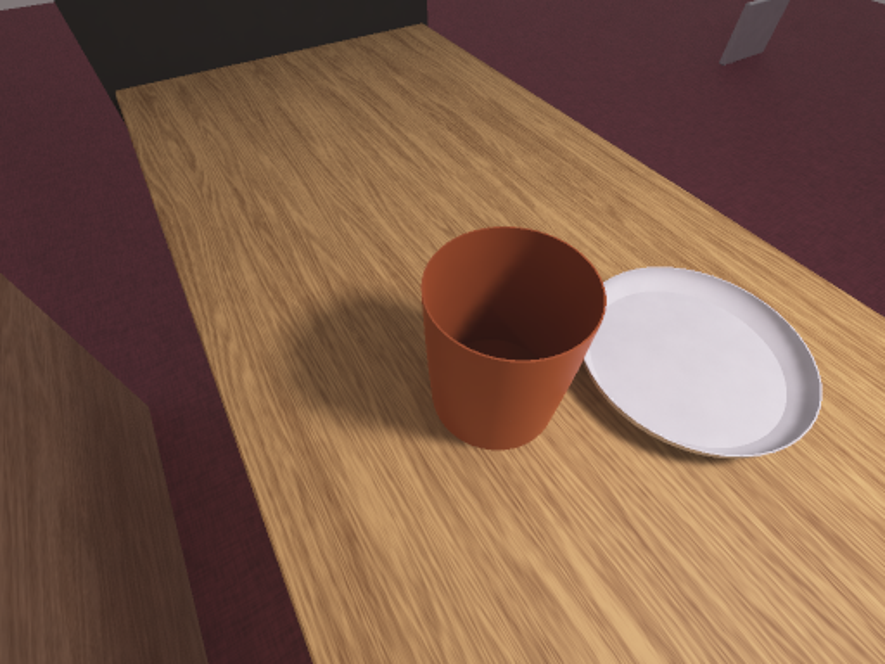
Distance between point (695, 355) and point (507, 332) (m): 0.16
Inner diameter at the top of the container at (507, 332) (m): 0.11
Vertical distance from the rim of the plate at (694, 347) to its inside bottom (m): 0.02
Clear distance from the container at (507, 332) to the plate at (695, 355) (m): 0.02
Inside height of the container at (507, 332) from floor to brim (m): 0.12
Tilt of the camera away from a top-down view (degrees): 37
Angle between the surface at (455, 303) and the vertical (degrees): 2
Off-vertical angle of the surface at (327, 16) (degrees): 0
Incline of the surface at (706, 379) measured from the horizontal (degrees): 0
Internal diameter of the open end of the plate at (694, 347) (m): 0.18
